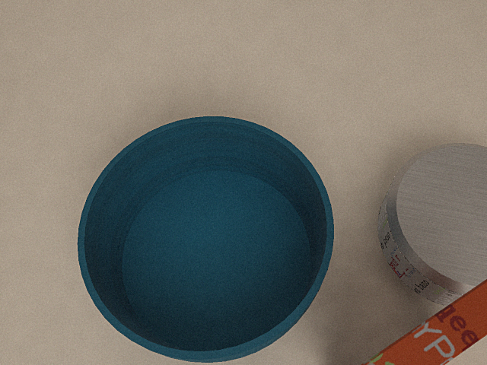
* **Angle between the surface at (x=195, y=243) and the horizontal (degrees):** 0
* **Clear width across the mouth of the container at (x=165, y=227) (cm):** 12
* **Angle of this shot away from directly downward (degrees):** 26
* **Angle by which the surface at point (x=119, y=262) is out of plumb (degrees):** 11
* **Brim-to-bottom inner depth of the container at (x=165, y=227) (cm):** 5
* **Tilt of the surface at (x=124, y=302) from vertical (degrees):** 9
